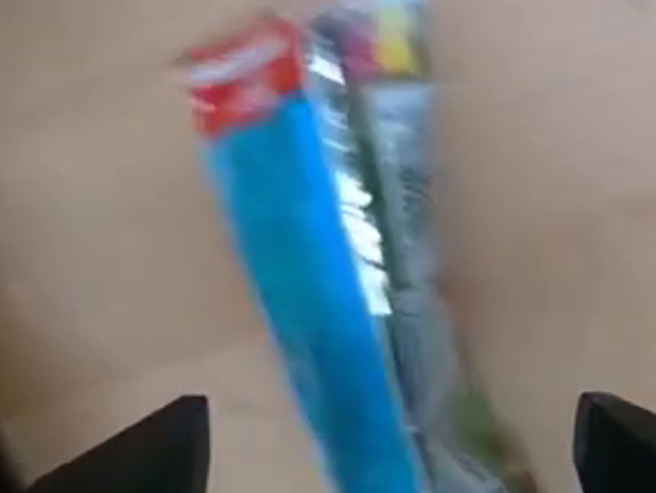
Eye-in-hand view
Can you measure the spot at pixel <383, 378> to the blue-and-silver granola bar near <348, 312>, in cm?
1.1 centimetres
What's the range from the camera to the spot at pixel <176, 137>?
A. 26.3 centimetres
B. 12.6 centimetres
B. 12.6 centimetres
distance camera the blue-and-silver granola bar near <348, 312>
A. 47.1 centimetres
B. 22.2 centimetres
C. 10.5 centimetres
C. 10.5 centimetres
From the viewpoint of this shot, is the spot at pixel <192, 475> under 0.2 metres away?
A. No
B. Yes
B. Yes
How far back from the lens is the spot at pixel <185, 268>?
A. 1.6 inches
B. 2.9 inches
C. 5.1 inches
C. 5.1 inches
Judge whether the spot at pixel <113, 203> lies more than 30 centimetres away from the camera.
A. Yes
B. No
B. No
